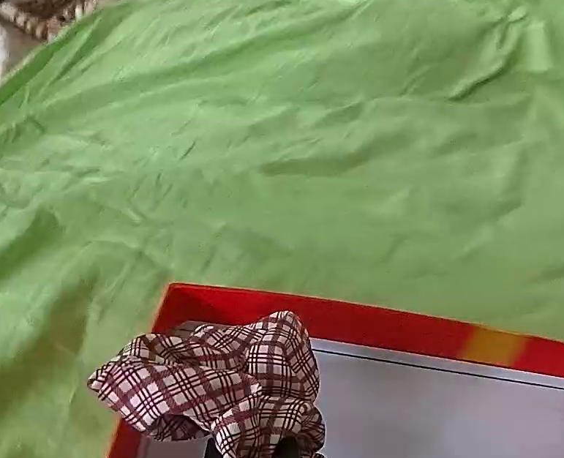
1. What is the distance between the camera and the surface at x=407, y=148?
Approx. 300 mm.
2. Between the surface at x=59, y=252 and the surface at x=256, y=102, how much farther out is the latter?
Approx. 118 mm.
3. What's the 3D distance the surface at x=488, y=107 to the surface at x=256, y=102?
Approx. 205 mm.
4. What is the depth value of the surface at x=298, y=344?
Approx. 126 mm.
